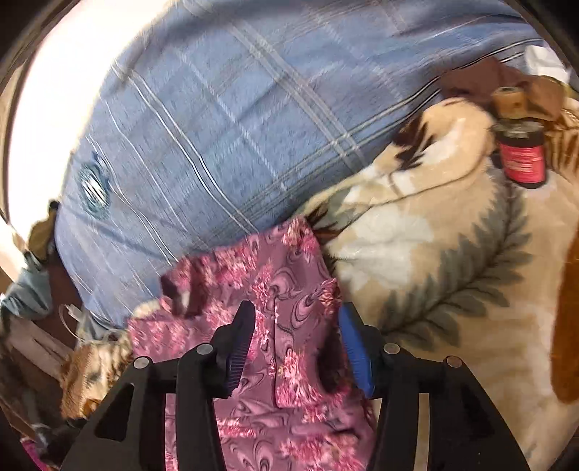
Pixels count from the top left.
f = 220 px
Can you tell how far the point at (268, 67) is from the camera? 18.6 cm.
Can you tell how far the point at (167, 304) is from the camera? 32.6 cm.
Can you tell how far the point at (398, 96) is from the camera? 16.8 cm.
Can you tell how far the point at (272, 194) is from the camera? 25.2 cm.
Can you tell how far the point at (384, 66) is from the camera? 15.6 cm.
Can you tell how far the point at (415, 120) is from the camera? 16.9 cm.
